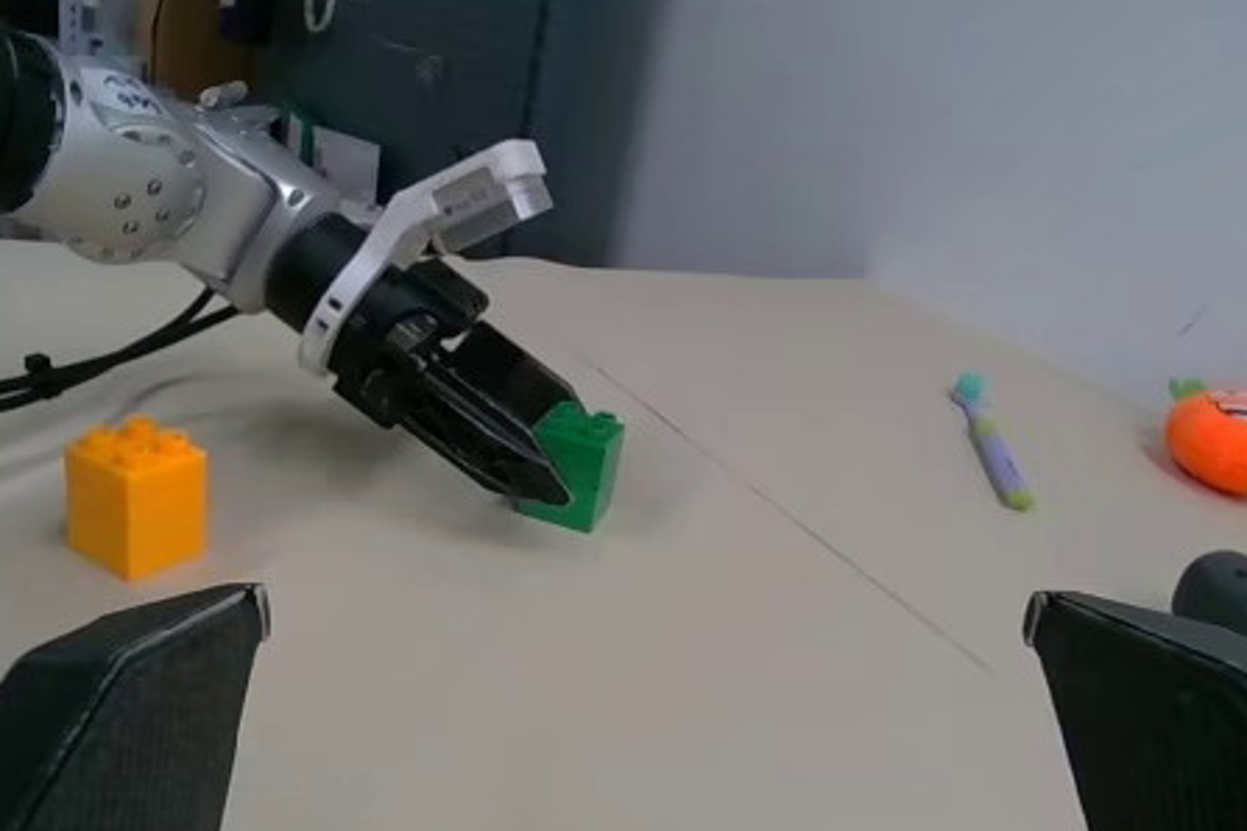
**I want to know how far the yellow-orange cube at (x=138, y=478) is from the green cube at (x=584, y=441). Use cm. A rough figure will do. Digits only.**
16

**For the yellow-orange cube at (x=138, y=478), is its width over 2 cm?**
Yes

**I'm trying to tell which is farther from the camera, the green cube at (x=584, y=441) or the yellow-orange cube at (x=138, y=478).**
green cube

